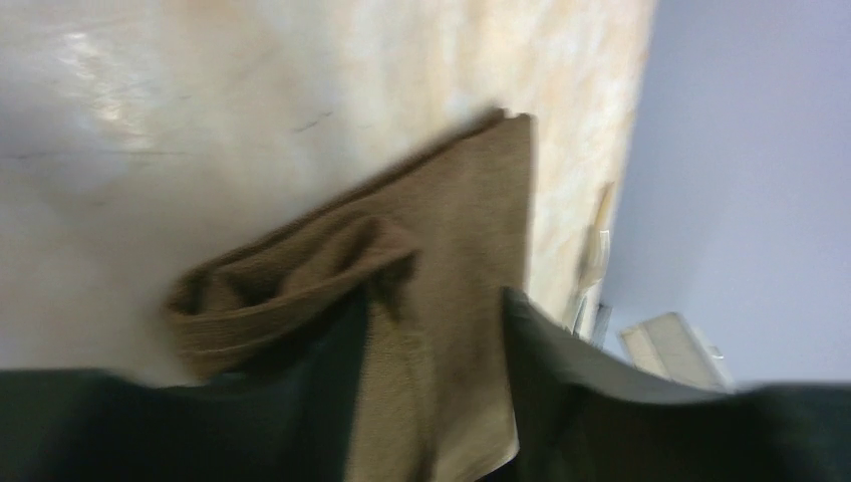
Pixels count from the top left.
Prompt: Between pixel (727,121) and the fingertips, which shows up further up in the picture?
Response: Pixel (727,121)

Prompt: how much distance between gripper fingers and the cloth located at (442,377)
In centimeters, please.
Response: About 8.0 cm

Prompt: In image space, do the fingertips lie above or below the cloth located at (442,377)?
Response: Above

